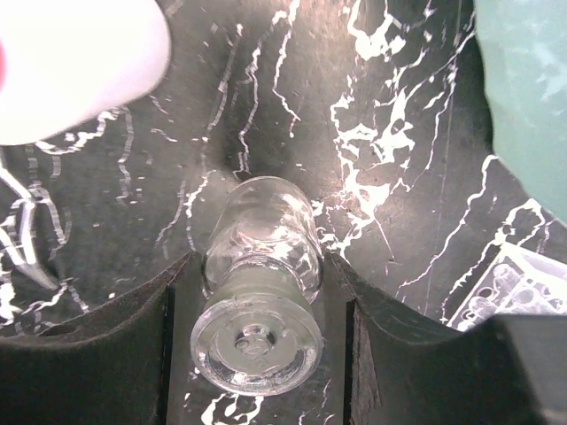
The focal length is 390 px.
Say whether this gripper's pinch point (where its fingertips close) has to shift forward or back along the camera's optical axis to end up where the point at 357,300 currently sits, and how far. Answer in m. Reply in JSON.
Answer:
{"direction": "back", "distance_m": 0.056}

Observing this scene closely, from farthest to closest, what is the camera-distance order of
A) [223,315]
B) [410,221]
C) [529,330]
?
[410,221], [223,315], [529,330]

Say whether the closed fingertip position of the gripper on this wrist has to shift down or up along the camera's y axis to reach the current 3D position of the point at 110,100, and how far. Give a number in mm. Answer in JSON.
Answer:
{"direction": "up", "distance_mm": 60}

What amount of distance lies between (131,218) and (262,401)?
0.586ft

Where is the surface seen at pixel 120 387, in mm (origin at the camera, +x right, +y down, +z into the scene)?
(-28, 30, 66)

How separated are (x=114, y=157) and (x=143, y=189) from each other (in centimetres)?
2.4

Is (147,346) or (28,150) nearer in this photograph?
(147,346)

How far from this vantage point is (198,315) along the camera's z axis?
12.7 cm

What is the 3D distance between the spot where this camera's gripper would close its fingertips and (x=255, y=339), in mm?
41

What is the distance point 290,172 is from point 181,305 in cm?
12.9

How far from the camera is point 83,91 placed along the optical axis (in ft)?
0.370

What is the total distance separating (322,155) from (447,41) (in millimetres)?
85

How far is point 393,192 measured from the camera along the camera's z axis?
227 mm

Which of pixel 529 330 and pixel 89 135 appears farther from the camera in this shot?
pixel 89 135

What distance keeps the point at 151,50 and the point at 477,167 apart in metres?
0.184

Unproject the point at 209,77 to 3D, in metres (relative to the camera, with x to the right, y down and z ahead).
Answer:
(-0.038, -0.070, 0.199)

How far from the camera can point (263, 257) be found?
0.438 ft

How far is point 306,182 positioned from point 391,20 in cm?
9.4

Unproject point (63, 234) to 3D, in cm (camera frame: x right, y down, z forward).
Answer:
(-13.7, 1.3, 23.7)

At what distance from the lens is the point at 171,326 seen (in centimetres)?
9.6

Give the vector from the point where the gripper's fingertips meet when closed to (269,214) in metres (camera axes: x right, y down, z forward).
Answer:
(0.003, -0.018, 0.006)

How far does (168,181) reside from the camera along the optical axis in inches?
8.76

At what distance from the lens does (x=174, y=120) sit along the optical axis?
8.20 inches

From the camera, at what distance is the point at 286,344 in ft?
0.370

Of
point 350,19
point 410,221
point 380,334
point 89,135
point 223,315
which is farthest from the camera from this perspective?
point 410,221

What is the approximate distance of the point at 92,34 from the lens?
11.2cm

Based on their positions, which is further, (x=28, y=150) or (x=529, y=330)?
(x=28, y=150)
